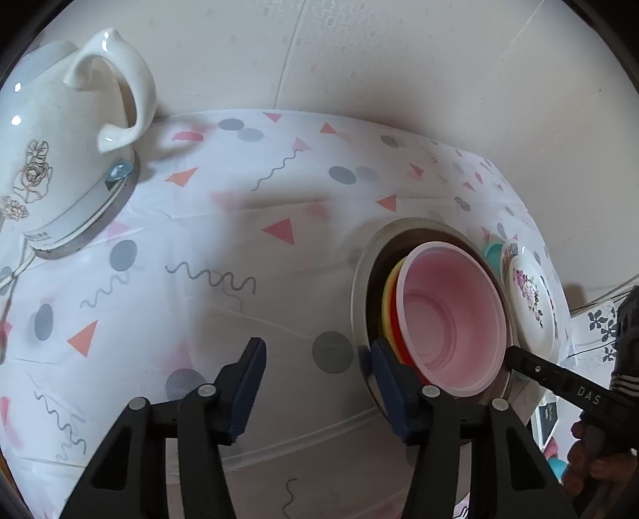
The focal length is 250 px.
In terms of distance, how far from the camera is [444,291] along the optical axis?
176mm

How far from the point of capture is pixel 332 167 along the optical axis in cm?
24.3

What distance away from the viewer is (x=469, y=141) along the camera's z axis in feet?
1.426

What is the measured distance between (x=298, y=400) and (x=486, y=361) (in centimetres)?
13.6

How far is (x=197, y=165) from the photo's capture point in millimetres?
194

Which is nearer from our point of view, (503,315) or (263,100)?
(503,315)

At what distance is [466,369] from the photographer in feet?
0.479

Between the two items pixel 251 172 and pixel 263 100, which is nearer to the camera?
pixel 251 172

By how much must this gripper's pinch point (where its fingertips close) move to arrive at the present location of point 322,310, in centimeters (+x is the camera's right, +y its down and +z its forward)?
(0.4, -1.1, 4.2)

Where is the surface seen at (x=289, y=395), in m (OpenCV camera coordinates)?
(-0.018, 0.075, 0.141)

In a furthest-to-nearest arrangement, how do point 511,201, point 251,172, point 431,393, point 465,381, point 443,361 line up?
point 511,201, point 251,172, point 443,361, point 465,381, point 431,393

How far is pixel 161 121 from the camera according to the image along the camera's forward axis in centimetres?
20.5

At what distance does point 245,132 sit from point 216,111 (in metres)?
0.064

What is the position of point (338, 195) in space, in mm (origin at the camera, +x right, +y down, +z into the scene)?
(20, -78, 226)

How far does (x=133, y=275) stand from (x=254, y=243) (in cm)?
9.6

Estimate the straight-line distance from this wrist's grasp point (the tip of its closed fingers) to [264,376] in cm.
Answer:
4.4

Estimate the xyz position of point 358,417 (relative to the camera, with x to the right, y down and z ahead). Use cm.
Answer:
(2.8, 9.6, 14.7)

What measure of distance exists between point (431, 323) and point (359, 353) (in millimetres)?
94

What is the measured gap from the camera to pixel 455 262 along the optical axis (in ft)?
0.533

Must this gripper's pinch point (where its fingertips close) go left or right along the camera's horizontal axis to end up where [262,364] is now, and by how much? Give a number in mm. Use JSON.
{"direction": "left", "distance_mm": 24}

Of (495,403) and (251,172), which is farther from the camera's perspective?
(251,172)

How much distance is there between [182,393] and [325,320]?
4.26 inches

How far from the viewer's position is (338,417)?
0.143m

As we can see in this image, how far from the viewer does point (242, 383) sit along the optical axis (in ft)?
0.257

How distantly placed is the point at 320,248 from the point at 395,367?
4.90 inches

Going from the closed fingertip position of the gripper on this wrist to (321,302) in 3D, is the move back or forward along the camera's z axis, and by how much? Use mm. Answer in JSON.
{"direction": "forward", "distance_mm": 44}

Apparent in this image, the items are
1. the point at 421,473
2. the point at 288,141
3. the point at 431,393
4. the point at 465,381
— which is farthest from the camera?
the point at 288,141
